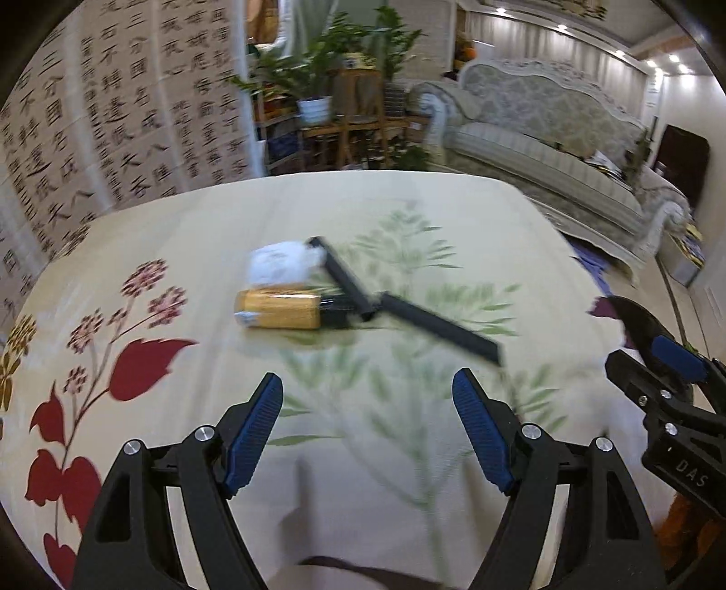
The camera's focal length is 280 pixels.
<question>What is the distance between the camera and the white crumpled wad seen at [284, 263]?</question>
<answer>17 cm</answer>
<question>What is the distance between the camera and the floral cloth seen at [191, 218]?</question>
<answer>28 cm</answer>
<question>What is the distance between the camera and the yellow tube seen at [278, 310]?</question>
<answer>16 cm</answer>
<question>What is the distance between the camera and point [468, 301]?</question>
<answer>19 cm</answer>
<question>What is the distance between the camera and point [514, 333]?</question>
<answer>17 cm</answer>
